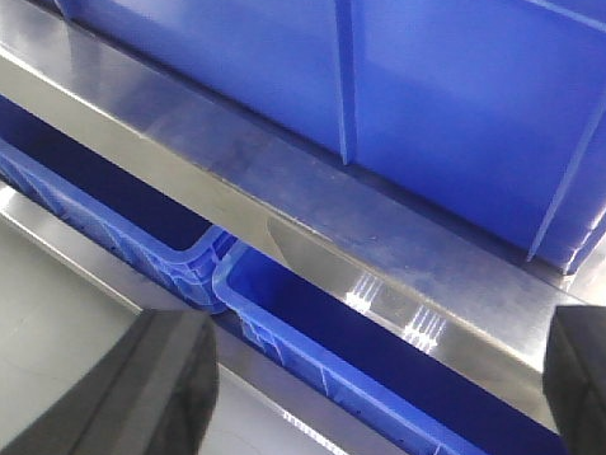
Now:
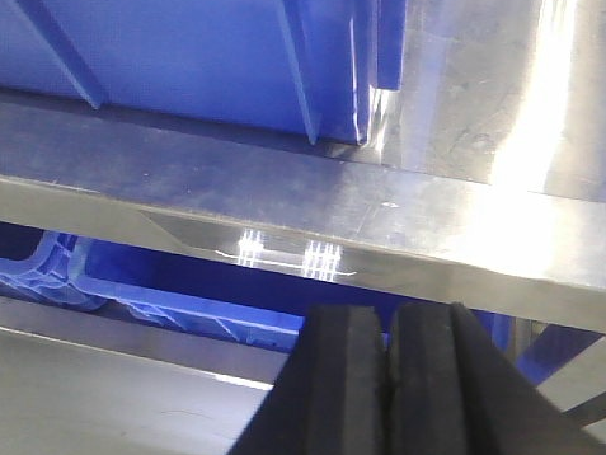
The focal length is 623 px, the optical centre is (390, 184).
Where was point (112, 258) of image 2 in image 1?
[248, 273]
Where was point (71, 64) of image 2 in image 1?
[349, 125]
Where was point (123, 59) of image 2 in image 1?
[395, 135]
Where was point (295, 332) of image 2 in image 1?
[390, 410]
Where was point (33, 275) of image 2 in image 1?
[181, 267]
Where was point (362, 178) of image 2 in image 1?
hidden
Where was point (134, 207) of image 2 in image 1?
[355, 264]
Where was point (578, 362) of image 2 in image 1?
out of view
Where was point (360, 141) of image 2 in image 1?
[567, 272]
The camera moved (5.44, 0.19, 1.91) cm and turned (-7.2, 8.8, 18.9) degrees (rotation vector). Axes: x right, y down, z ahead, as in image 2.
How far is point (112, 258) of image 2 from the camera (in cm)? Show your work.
In image 1: (248, 273)
Lens distortion: small
Corrected for the turn = (248, 273) rotated by (7.2, -8.8, -18.9) degrees = (173, 256)
Disparity in x = 173 - 112 = 61 px
Pixels from centre = 173 - 390 = -217 px
Depth = (focal length * move right - pixels from centre * move ahead) / disparity = (623 * 5.44 - (-217) * 1.91) / 61 = (3389.12 - (-414.47)) / 61 = 3803.59 / 61 = 62.4 cm
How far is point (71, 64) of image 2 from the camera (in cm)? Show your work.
In image 1: (349, 125)
Lens distortion: small
Corrected for the turn = (349, 125) rotated by (7.2, -8.8, -18.9) degrees = (220, 77)
Disparity in x = 220 - 71 = 149 px
Pixels from centre = 220 - 390 = -170 px
Depth = (focal length * move right - pixels from centre * move ahead) / disparity = (623 * 5.44 - (-170) * 1.91) / 149 = (3389.12 - (-324.7)) / 149 = 3713.82 / 149 = 24.9 cm
